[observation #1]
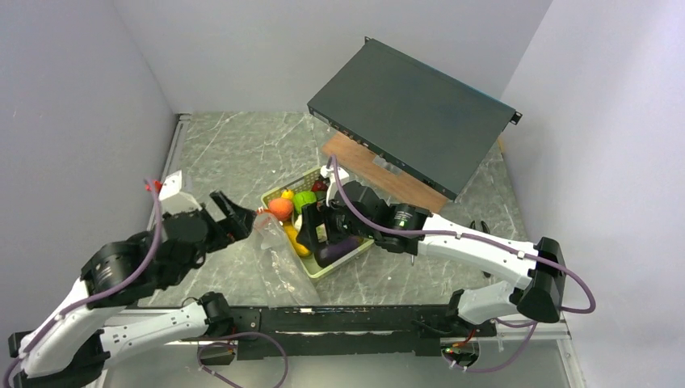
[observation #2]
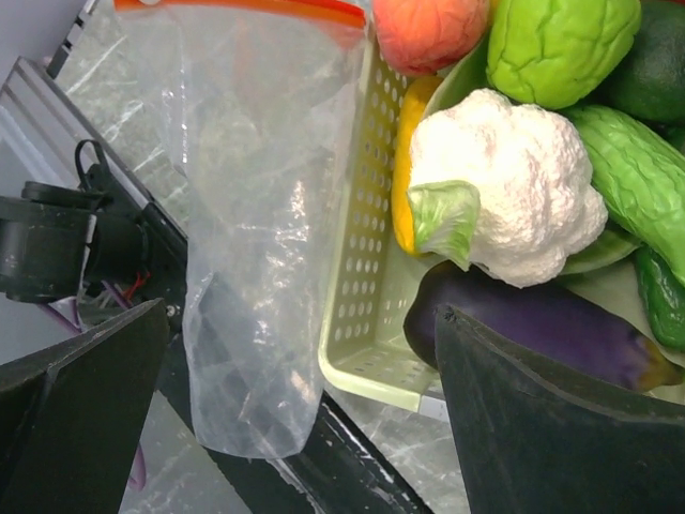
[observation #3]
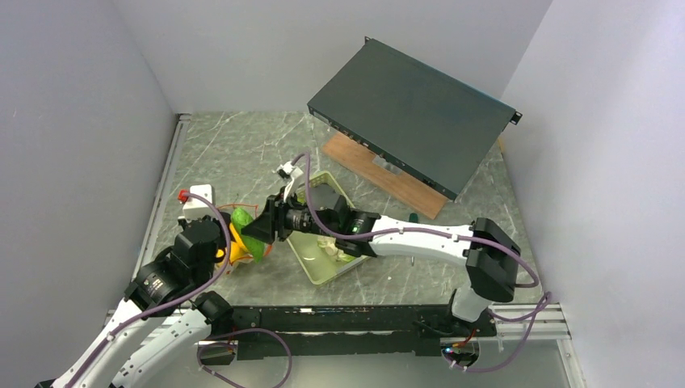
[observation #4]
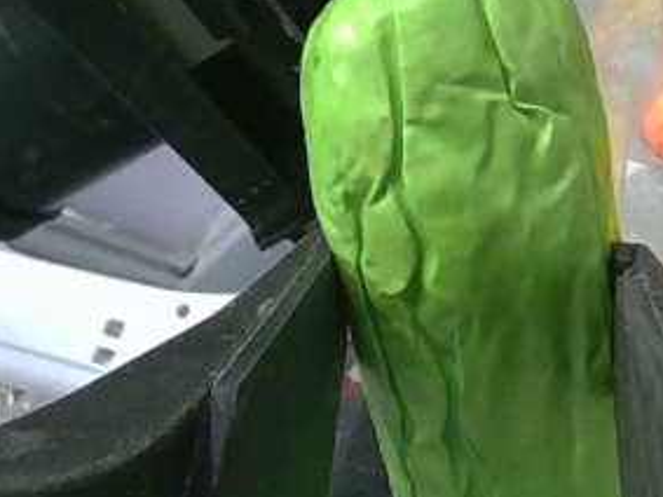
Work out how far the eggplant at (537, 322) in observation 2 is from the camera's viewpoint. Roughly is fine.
approximately 256mm
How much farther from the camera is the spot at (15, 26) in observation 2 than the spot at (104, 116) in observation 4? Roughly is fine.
314mm
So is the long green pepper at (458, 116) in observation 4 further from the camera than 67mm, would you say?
yes
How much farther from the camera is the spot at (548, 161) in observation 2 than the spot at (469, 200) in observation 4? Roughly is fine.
95mm
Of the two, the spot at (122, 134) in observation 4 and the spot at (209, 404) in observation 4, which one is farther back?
the spot at (122, 134) in observation 4
